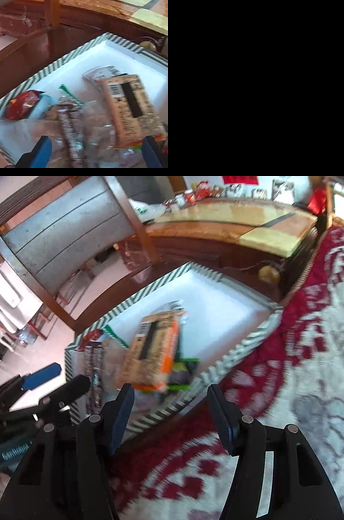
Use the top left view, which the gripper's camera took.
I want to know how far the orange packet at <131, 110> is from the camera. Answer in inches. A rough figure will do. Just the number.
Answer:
7
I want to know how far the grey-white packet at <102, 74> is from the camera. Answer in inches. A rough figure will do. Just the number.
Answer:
12
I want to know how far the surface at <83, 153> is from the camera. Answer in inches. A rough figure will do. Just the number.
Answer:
6
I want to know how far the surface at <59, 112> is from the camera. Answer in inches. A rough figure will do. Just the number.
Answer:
6
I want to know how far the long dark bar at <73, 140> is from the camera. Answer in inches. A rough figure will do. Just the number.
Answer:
6
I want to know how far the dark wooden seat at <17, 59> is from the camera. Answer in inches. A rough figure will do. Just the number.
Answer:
13
